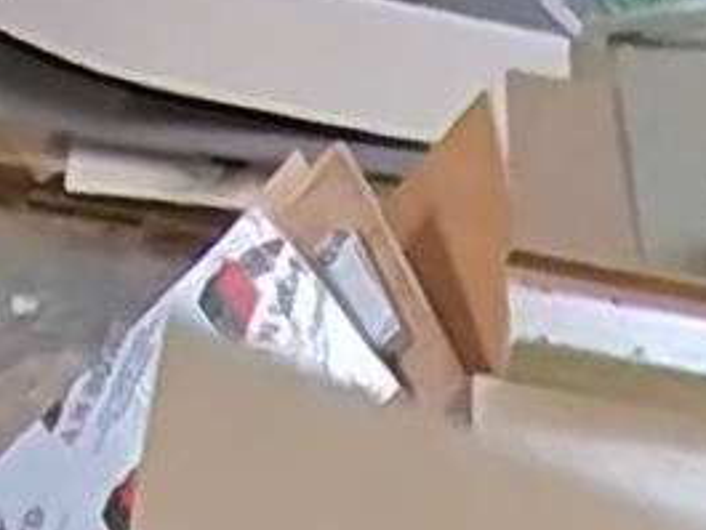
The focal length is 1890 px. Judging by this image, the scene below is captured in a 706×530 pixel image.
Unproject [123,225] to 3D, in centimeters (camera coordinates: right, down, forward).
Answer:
(-28.2, -4.9, 231.9)

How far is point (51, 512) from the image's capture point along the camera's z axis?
1.826 meters

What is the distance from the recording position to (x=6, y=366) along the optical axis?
7.133ft

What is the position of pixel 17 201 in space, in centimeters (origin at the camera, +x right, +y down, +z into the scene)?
(-41.6, -7.9, 232.3)

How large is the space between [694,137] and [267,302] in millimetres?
555

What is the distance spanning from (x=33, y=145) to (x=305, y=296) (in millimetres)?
715

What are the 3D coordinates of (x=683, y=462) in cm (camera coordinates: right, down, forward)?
(19.2, 11.5, 112.5)

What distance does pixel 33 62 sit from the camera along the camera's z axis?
2437 mm

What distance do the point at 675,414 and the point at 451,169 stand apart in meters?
0.864

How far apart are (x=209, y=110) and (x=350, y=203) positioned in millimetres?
666

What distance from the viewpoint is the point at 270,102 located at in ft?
8.465

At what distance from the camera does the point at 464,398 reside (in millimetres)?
1105

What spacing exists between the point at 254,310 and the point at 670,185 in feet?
1.967

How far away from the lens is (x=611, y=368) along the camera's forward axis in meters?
1.151

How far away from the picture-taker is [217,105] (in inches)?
99.15

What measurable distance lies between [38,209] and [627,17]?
103.2 cm

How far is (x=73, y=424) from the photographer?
186.6 centimetres

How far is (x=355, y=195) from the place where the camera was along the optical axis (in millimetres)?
1908
